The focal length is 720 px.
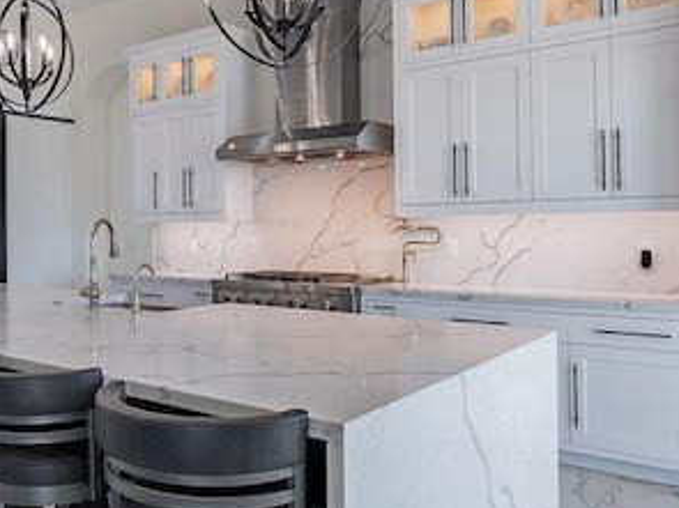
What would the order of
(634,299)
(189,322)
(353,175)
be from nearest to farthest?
1. (189,322)
2. (634,299)
3. (353,175)

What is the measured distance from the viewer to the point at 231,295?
5.03 m

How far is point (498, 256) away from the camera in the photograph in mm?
4662

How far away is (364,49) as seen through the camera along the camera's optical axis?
16.7ft

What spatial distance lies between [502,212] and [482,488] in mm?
2500

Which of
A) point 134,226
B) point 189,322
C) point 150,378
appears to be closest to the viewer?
point 150,378

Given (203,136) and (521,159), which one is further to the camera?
(203,136)

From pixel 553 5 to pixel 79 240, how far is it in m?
5.14

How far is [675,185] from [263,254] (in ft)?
9.81

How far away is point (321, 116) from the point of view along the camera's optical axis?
4.89m

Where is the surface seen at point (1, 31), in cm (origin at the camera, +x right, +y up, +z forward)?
(-159, 106, 312)

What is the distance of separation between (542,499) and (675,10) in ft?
8.40

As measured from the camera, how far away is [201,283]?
529 cm

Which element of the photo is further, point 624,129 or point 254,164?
point 254,164

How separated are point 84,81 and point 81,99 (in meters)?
0.21

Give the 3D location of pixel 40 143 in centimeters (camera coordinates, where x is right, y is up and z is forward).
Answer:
(-302, 111, 678)

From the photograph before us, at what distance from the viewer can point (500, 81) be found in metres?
4.23

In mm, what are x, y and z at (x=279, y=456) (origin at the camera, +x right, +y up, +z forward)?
(-126, -400, 1438)

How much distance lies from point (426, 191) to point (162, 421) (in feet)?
10.9

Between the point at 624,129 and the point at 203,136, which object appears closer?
the point at 624,129

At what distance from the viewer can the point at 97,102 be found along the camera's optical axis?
23.2ft

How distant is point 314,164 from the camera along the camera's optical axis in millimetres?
5389

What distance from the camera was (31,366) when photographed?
2001mm
